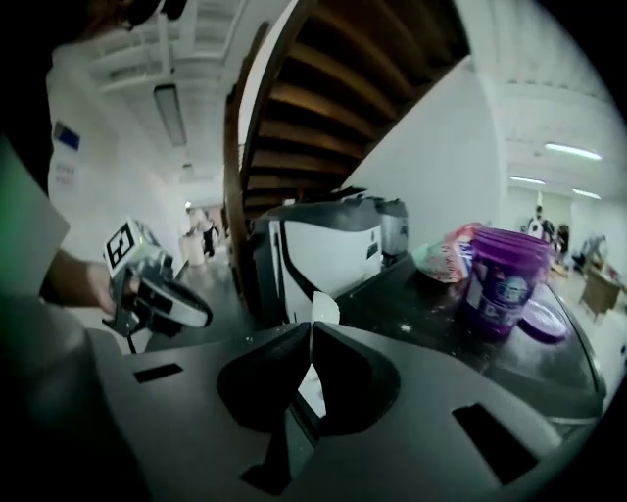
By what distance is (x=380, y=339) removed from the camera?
7.1cm

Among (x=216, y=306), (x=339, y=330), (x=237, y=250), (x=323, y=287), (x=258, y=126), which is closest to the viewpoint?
(x=339, y=330)

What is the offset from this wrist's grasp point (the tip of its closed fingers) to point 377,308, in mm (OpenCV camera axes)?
(143, 67, 170)

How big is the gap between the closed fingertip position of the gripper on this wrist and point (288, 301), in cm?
62.1

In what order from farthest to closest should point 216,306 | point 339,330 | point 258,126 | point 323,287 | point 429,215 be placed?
point 216,306 > point 429,215 > point 258,126 > point 323,287 > point 339,330

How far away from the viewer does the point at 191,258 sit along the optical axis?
10.793ft

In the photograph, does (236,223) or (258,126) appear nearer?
(258,126)

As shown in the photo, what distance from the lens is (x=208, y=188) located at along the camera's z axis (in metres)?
3.440

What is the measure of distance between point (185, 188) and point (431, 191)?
5.029m

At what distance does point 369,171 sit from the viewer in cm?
148.7

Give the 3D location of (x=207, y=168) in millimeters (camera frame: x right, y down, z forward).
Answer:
(-2708, -2120, 3069)

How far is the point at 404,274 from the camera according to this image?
0.405m

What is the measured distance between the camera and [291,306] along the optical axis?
0.679 m

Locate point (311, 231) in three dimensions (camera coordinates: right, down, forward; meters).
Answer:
(-0.002, -0.066, 0.536)

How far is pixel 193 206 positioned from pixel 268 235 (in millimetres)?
4213

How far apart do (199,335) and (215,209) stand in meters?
3.560

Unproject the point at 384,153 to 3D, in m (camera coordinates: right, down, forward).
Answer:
(0.765, -1.010, 1.293)

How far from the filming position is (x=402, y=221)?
1065mm

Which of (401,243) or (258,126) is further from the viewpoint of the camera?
(401,243)

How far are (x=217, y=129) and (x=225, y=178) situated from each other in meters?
1.659

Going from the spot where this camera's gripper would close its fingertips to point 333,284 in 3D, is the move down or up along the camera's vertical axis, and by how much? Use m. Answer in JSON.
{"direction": "down", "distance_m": 0.083}

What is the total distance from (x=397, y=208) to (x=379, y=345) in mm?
1212

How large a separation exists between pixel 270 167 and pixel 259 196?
0.448 meters

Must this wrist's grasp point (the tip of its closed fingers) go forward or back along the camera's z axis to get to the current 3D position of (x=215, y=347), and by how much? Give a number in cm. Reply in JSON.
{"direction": "back", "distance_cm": 5.1}

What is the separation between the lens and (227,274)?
2.708 metres

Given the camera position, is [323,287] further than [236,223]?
No

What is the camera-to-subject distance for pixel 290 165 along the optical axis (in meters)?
1.287
